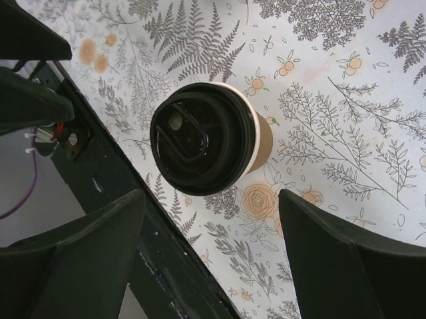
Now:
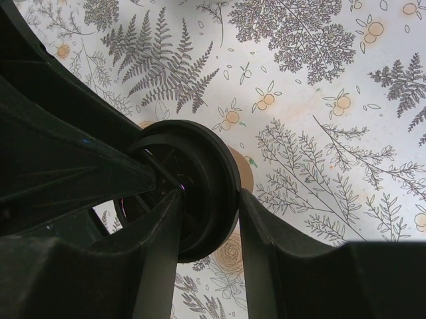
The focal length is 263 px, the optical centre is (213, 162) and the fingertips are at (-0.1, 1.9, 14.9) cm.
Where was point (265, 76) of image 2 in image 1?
[285, 46]
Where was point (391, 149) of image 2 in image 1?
[398, 101]
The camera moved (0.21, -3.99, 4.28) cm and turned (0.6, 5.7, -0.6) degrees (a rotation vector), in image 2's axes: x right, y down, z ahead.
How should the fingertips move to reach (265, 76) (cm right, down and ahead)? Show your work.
In image 1: (285, 46)
Lens distortion: small
With the camera's turn undone = (285, 46) rotated by (-0.6, -5.7, 0.6) degrees = (258, 52)
Shift in y = 52 - 76 = -24 px
Pixels from centre = 52 - 162 = -110 px
Depth = (focal length · move down - pixels from centre · move ahead) / shift = (263 · (-3.99) - (-110) · 4.28) / (-24) = (-1049.37 - (-470.8)) / (-24) = -578.57 / (-24) = 24.1 cm
Right of the camera = (x - centre x) · depth / focal length = (265 - 213) · 24.1 / 263 = 4.8 cm
Down from the camera = (y - centre y) · depth / focal length = (76 - 162) · 24.1 / 263 = -7.9 cm
From the fingertips = (right, down, depth) - fingertips = (4.8, -7.9, 24.1) - (-0.1, 1.9, 14.9) = (4.9, -9.8, 9.2) cm
Between the fingers? no
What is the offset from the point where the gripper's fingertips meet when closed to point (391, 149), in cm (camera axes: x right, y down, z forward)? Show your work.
In image 1: (398, 101)
Lens distortion: small
With the camera's turn undone = (398, 101) rotated by (-0.6, -5.7, 0.6) degrees = (362, 109)
Shift in y = 109 - 149 = -40 px
Pixels from centre = 109 - 162 = -53 px
Depth = (focal length · move down - pixels from centre · move ahead) / shift = (263 · (-3.99) - (-53) · 4.28) / (-40) = (-1049.37 - (-226.84)) / (-40) = -822.53 / (-40) = 20.6 cm
Right of the camera ≈ 14.2 cm
Down from the camera ≈ -1.0 cm
From the fingertips = (right, down, depth) - fingertips = (14.2, -1.0, 20.6) - (-0.1, 1.9, 14.9) = (14.3, -2.9, 5.7) cm
Between the fingers? no
